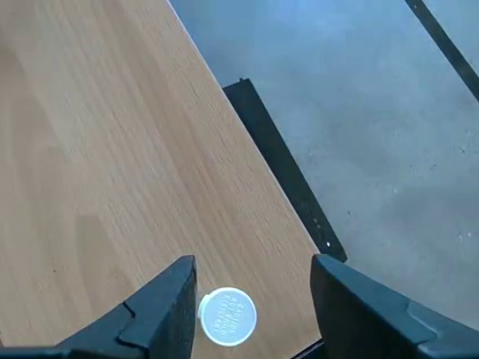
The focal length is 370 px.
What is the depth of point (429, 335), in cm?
6.1
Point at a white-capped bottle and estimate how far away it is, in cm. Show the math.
Position in the image: (225, 317)
Endpoints: (227, 287), (227, 345)
Size in the image = 345 - 287 = 58 px
True size ≈ 2.6 cm
Distance from the camera = focal length × true size / size in the image = 370 × 2.6 / 58 = 16.6 cm
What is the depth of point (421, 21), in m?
1.514
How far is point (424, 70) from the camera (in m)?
1.460
